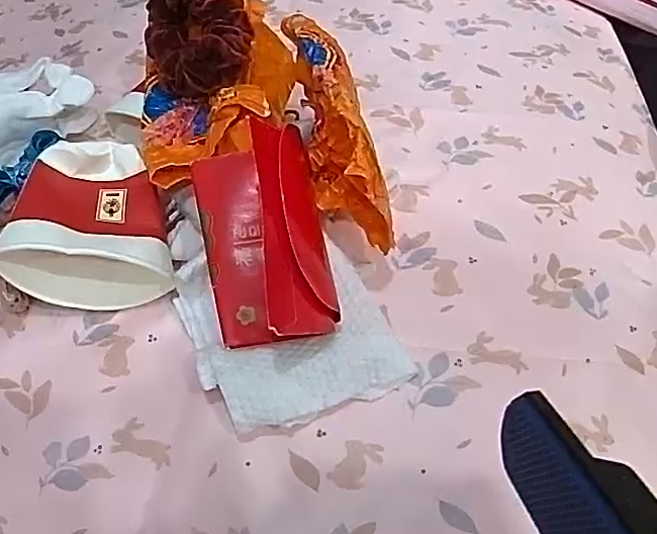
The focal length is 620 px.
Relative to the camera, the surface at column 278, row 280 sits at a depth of twenty-four centimetres.
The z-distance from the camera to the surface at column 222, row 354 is twenty-seven centimetres.
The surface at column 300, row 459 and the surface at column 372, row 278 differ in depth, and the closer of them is the surface at column 300, row 459.
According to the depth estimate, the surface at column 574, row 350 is twenty-nine centimetres from the camera.
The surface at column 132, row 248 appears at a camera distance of twenty-nine centimetres.
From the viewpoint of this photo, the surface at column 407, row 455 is twenty-six centimetres away.
